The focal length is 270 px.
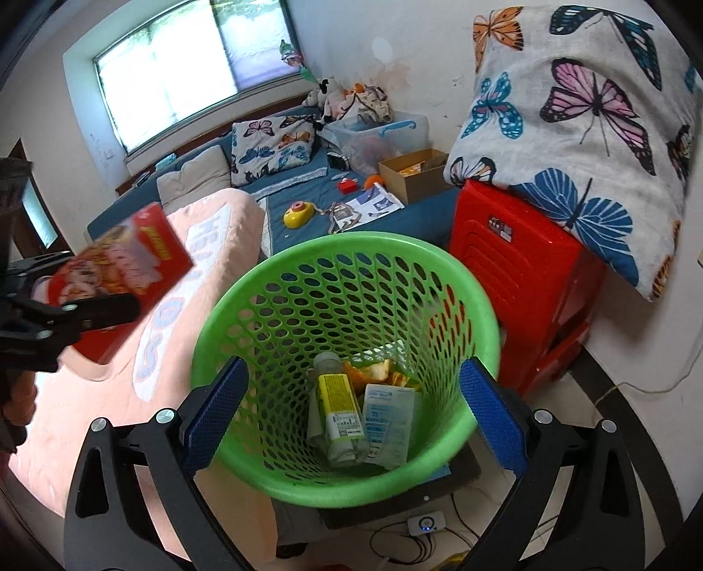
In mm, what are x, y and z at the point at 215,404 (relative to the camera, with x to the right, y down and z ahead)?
(-48, 42, 79)

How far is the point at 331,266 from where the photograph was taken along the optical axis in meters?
0.327

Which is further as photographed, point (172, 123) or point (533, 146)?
point (172, 123)

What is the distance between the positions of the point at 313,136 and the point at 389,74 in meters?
0.815

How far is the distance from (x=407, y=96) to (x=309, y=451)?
1.267 metres

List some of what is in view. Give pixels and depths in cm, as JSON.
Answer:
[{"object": "yellow-labelled bottle", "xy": [340, 408], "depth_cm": 28.2}, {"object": "cup", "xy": [122, 268], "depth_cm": 11.3}, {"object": "white packet", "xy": [389, 417], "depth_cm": 31.0}, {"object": "basket", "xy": [343, 245], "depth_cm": 30.9}]

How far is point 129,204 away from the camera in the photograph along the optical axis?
152.3 cm

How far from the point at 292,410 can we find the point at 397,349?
17.8 cm

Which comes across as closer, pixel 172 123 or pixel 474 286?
pixel 474 286

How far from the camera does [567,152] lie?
275 mm

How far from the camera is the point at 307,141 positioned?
1640 mm

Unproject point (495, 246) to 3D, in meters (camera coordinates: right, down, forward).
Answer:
(0.247, -0.064, 0.425)

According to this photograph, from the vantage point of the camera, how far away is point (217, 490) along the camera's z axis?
141 mm

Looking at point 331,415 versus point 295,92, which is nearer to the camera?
point 331,415

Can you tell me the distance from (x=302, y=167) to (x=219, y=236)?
4.265 feet

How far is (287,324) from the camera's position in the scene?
337mm

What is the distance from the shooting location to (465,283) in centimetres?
22.2

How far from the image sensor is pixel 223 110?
1.956 metres
